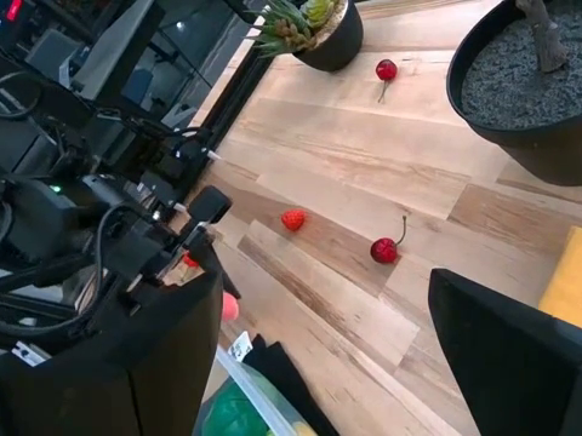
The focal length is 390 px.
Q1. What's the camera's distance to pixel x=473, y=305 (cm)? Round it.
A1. Depth: 8 cm.

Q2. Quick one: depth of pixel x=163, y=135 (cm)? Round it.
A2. Roughly 69 cm.

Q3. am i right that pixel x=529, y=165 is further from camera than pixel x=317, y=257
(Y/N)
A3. N

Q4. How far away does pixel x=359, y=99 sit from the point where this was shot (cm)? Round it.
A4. The camera is 48 cm from pixel x=359, y=99.

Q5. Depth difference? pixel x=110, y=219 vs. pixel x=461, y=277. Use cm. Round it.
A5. Around 24 cm, I think.

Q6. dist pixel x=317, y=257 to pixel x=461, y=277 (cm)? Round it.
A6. That's roughly 31 cm.

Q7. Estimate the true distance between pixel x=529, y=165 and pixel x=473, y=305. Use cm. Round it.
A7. roughly 23 cm

